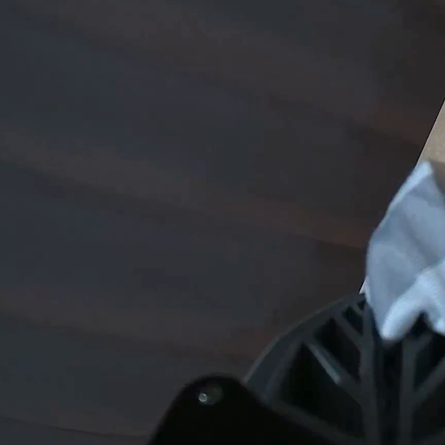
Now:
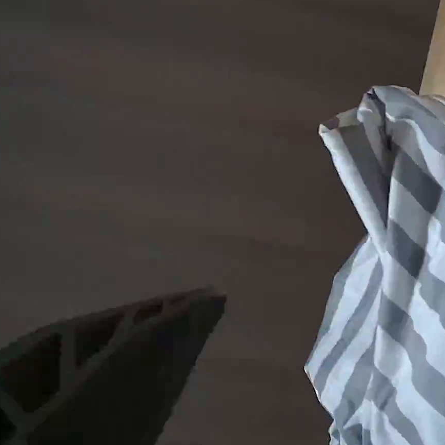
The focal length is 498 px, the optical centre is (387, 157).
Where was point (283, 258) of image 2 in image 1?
[168, 227]
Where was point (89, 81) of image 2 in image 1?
out of view
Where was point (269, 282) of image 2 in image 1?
[148, 253]
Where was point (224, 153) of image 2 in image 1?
[110, 92]
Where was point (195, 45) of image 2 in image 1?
out of view
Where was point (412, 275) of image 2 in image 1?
out of view
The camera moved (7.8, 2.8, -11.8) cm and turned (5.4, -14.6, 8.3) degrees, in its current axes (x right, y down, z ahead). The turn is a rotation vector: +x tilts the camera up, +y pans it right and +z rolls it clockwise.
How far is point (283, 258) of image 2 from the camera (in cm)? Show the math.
Same point in image 1: (168, 227)
Lens distortion: too large to triangulate
Depth by eye ≈ 91.9 cm
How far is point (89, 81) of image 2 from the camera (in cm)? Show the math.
Same point in image 1: out of view, so can't triangulate
Depth by eye ≈ 78.5 cm
